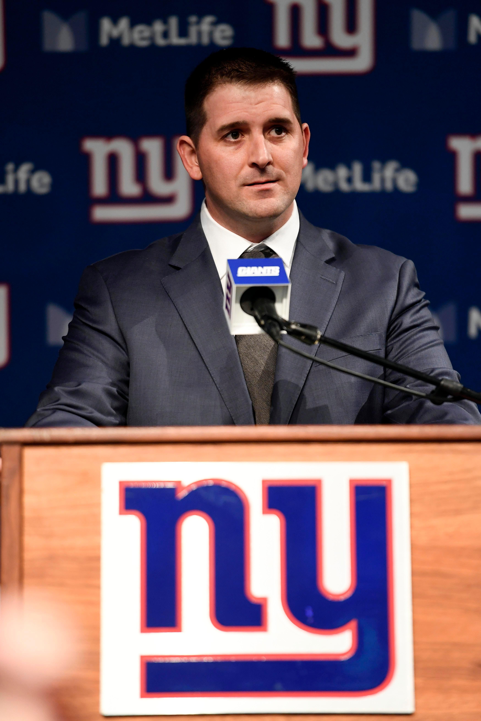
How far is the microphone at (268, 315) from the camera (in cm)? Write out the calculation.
Edges: (246, 289), (311, 344)
Real span across the line of sight ≈ 9.5 cm
Apparent span = √((311 − 246)² + (344 − 289)²) = 85 px
Focal length ≈ 4340 px
Depth = focal length × real span / apparent span = 4340 × 9.5 / 85 = 485.1 cm
